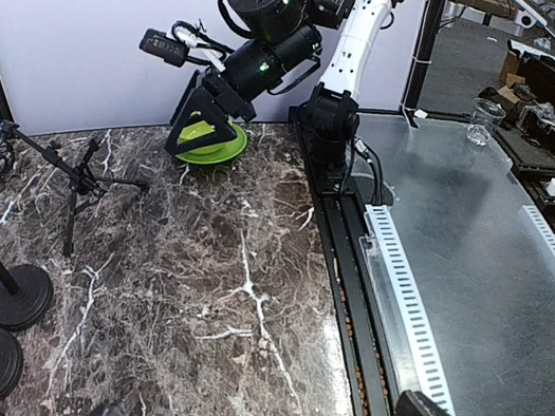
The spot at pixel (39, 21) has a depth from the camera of 60.7 cm.
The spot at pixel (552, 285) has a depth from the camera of 49.9 cm.
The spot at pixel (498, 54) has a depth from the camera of 395.2 cm.
